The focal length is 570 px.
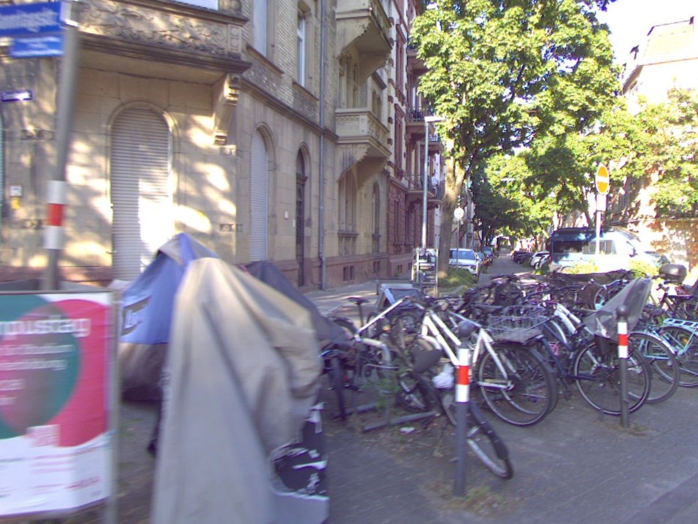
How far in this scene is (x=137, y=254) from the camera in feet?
35.9

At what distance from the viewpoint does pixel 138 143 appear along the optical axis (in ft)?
35.6

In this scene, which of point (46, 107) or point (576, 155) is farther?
point (576, 155)

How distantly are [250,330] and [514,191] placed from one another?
2895 inches

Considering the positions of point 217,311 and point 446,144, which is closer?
point 217,311

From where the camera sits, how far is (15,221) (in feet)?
32.1

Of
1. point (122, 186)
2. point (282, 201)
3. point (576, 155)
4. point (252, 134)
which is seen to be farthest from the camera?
point (576, 155)

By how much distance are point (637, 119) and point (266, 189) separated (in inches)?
1253

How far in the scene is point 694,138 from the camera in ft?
107

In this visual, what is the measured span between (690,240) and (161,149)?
39114mm

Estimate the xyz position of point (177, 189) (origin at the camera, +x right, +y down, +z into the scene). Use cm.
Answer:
(-326, -133, 1088)

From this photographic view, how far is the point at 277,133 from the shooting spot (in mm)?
13447

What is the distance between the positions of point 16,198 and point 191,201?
2.94 m

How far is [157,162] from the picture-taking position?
36.2 ft

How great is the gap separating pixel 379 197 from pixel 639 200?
26100 millimetres

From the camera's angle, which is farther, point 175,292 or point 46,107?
point 46,107

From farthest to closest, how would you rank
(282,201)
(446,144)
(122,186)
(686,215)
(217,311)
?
(686,215) > (446,144) > (282,201) > (122,186) > (217,311)

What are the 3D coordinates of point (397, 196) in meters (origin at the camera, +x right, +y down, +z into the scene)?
(2.45, -3.19, 28.87)

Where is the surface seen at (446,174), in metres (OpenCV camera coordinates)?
(3.41, -2.93, 19.96)

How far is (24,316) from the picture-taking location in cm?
226

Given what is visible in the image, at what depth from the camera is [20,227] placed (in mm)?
9789

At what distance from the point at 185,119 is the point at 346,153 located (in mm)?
7514

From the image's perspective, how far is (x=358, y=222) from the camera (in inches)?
821
